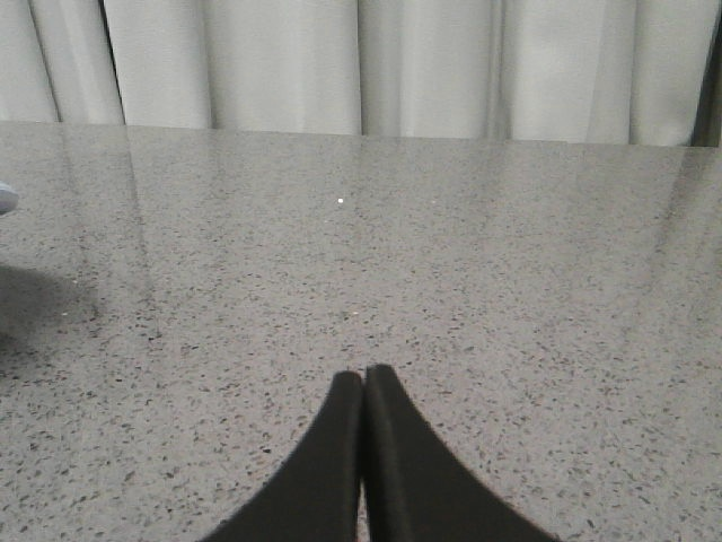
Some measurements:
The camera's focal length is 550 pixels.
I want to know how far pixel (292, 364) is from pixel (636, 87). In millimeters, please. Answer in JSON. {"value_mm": 527}
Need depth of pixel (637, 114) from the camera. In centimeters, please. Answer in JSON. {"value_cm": 60.6}
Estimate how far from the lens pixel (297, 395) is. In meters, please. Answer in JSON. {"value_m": 0.230}
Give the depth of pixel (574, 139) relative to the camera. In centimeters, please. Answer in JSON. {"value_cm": 61.4}
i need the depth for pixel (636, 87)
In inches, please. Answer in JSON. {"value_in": 23.4}
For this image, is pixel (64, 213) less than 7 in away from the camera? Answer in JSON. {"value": false}
